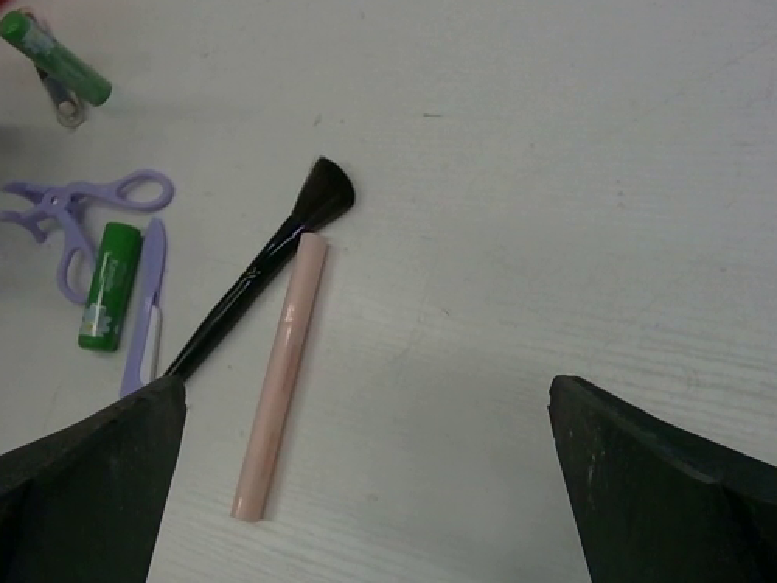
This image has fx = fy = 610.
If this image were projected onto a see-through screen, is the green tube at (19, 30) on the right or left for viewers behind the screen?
right

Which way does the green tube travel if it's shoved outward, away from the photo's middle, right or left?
left

